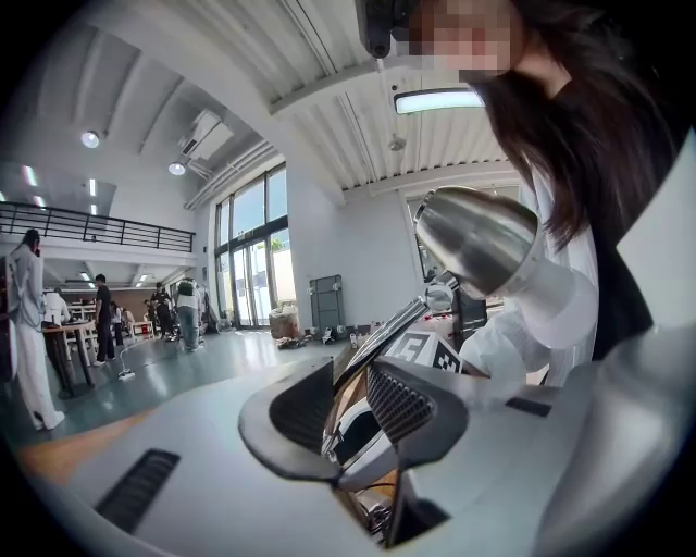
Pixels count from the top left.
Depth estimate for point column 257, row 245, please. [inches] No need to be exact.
163

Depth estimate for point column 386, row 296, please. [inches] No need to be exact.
110

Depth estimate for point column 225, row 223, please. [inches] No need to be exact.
180

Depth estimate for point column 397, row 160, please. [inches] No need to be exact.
87

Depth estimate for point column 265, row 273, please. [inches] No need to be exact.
159

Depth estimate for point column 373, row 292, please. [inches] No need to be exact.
112

